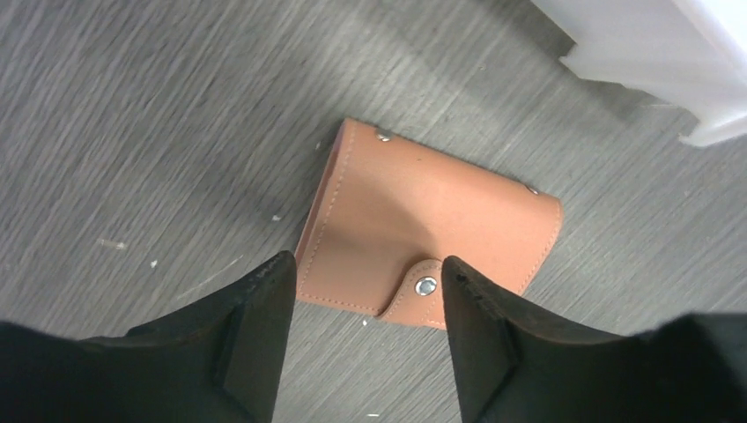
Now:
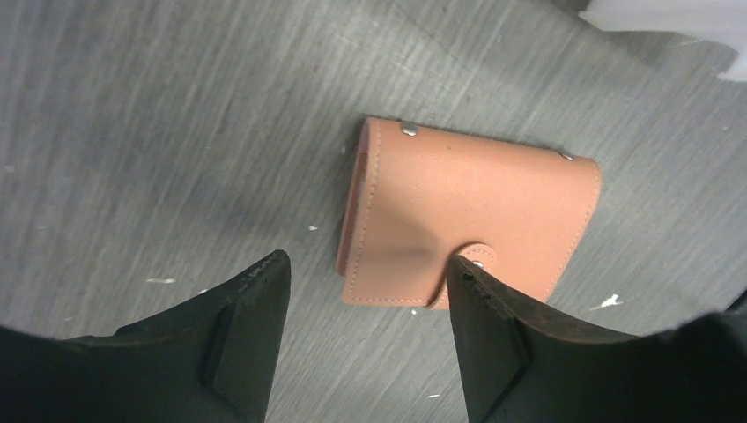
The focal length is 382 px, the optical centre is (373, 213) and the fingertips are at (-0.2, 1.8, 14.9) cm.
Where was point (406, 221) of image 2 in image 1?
[367, 224]
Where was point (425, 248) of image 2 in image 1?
[381, 254]
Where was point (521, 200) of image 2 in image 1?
[483, 224]
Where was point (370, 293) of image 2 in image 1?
[322, 292]
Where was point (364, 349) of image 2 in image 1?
[308, 352]
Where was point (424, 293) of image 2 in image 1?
[375, 302]
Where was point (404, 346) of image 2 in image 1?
[350, 357]
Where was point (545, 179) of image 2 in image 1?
[509, 207]
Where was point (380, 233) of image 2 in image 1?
[339, 231]
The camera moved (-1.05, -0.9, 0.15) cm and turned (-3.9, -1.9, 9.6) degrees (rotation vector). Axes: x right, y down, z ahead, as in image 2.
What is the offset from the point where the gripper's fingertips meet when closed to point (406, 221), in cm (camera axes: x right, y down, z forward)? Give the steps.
In image 1: (367, 224)
Lens distortion: small
With the camera's turn undone = (367, 224) rotated by (3.9, 1.9, -9.6) degrees = (379, 198)
Disparity in x = 379 - 406 = -27 px
Pixels from centre = 379 - 373 = 6 px
Depth = (focal length * move right - pixels from centre * move ahead) / disparity = (382 * (-1.05) - 6 * 0.15) / (-27) = (-401.1 - 0.9) / (-27) = -402 / (-27) = 14.9 cm
Right of the camera = (x - centre x) * depth / focal length = (406 - 373) * 14.9 / 382 = 1.3 cm
Down from the camera = (y - centre y) * depth / focal length = (221 - 213) * 14.9 / 382 = 0.3 cm
From the fingertips = (right, down, depth) - fingertips = (1.3, 0.3, 14.9) - (-0.2, 1.8, 14.9) = (1.5, -1.5, 0.0) cm
Between the fingers? maybe
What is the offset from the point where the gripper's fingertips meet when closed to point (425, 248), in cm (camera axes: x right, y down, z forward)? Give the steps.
In image 1: (381, 254)
Lens distortion: small
With the camera's turn undone = (381, 254) rotated by (3.9, 1.9, -9.6) degrees = (398, 225)
Disparity in x = 398 - 425 = -27 px
Pixels from centre = 398 - 373 = 25 px
Depth = (focal length * move right - pixels from centre * move ahead) / disparity = (382 * (-1.05) - 25 * 0.15) / (-27) = (-401.1 - 3.75) / (-27) = -404.85 / (-27) = 15.0 cm
Right of the camera = (x - centre x) * depth / focal length = (425 - 373) * 15.0 / 382 = 2.0 cm
Down from the camera = (y - centre y) * depth / focal length = (248 - 213) * 15.0 / 382 = 1.4 cm
From the fingertips = (right, down, depth) - fingertips = (2.0, 1.4, 15.0) - (-0.2, 1.8, 14.9) = (2.2, -0.4, 0.1) cm
Between the fingers? maybe
